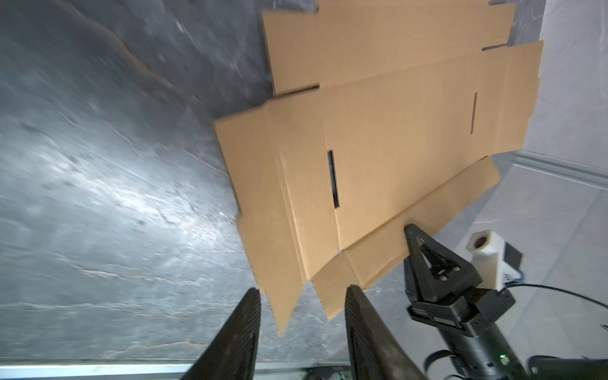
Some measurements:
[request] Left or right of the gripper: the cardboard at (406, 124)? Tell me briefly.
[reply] The lateral correction needed for the cardboard at (406, 124) is to the right.
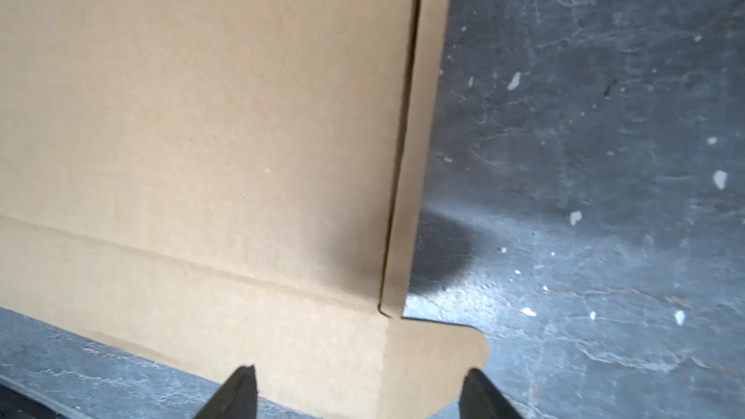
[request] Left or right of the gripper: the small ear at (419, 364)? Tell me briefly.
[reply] The lateral correction needed for the small ear at (419, 364) is to the right.
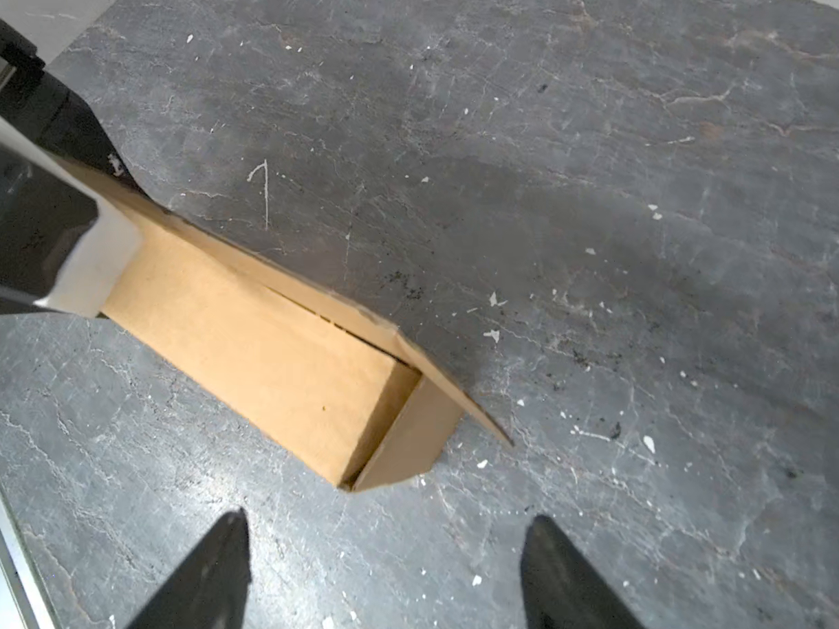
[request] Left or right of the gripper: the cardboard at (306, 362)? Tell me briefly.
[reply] The lateral correction needed for the cardboard at (306, 362) is to the left.
